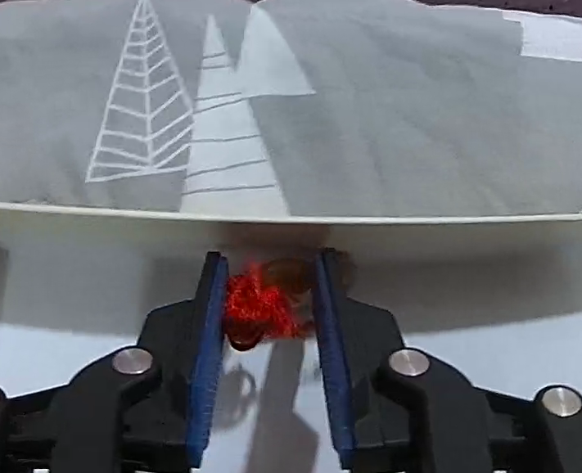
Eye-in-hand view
the depth at the red tassel @ column 252, row 305?
A: 11.6 centimetres
B: 22.9 centimetres
A
Which is nearest the camera out of the spot at column 115, row 236 and the spot at column 478, row 272?
A: the spot at column 478, row 272
B: the spot at column 115, row 236
B
Please determine how far apart the spot at column 478, row 383 and the red tassel @ column 252, row 305 are.
A: 8.0 centimetres
B: 16.2 centimetres
C: 32.8 centimetres
D: 66.6 centimetres
A
